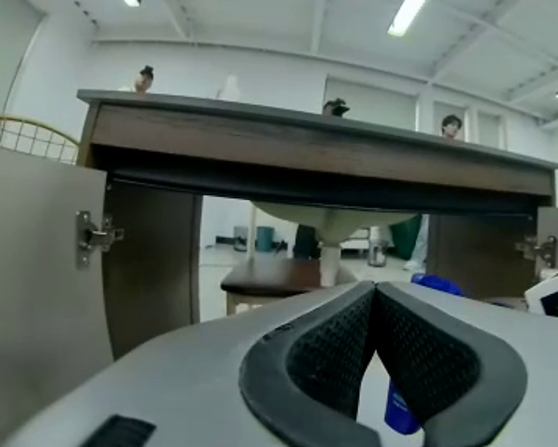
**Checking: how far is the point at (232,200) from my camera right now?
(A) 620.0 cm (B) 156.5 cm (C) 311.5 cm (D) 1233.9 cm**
(C)

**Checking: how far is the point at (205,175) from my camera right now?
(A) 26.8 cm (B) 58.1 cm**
(A)

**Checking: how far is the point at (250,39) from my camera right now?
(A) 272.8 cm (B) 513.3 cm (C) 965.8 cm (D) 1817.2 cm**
(A)

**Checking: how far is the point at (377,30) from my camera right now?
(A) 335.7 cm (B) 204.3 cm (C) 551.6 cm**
(B)

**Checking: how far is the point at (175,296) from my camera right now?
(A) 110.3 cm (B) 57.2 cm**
(B)

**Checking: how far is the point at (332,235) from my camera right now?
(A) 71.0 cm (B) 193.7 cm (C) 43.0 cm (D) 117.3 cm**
(C)

